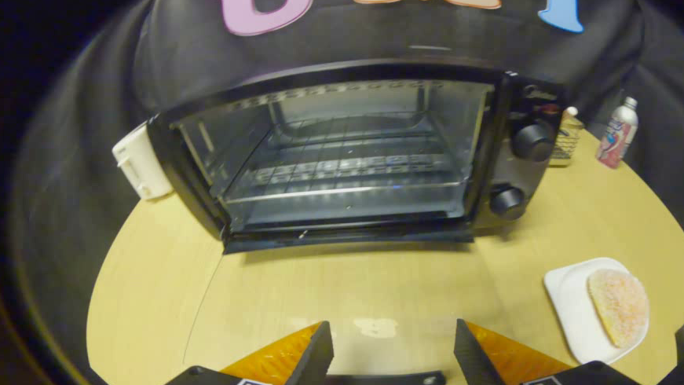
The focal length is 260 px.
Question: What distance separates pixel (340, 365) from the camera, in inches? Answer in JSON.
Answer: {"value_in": 7.0}

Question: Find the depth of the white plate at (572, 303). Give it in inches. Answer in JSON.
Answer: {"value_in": 6.0}

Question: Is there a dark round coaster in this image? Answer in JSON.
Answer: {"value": false}

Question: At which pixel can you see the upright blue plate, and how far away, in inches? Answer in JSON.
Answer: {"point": null, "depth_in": null}

